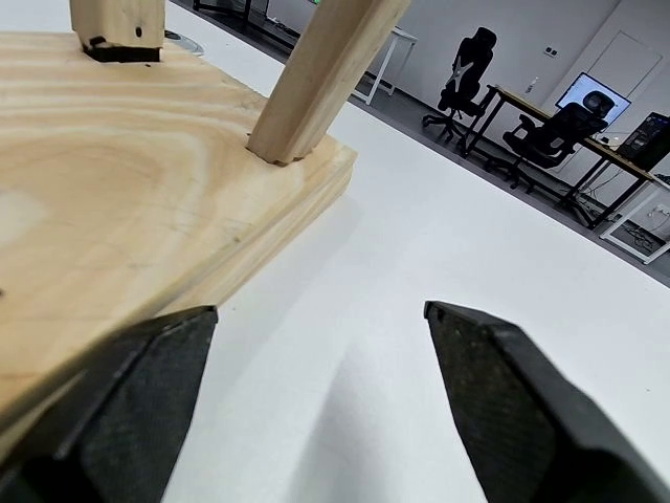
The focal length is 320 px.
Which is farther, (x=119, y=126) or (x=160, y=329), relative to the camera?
(x=119, y=126)

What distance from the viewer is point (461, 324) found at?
0.268ft

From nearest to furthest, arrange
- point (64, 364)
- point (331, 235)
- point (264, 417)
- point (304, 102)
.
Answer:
point (64, 364), point (264, 417), point (304, 102), point (331, 235)

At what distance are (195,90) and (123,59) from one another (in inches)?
1.75

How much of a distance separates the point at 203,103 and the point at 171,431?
17.0cm

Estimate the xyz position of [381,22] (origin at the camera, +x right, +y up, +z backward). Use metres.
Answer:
(0.023, 0.112, -0.138)

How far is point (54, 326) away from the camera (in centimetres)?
6.8

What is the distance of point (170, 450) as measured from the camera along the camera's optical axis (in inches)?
2.85

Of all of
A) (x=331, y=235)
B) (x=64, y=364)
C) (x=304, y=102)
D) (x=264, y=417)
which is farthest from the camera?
(x=331, y=235)

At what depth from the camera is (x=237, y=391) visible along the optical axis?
0.370 feet

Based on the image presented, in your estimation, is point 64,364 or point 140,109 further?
point 140,109

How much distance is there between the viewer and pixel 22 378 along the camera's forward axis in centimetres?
6.1

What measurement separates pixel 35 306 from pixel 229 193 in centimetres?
7.3

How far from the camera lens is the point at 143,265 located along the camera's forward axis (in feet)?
0.287

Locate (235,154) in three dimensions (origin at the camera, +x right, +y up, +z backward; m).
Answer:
(-0.044, 0.059, -0.148)

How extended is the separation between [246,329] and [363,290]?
0.070 meters

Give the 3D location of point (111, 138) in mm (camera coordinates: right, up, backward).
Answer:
(-83, 54, -122)

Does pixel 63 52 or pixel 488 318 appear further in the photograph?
pixel 63 52

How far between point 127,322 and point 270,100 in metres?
0.115

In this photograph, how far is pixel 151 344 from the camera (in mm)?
67

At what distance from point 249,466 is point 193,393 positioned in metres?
0.033

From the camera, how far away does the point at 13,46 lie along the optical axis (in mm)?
144

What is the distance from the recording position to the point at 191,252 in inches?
3.83
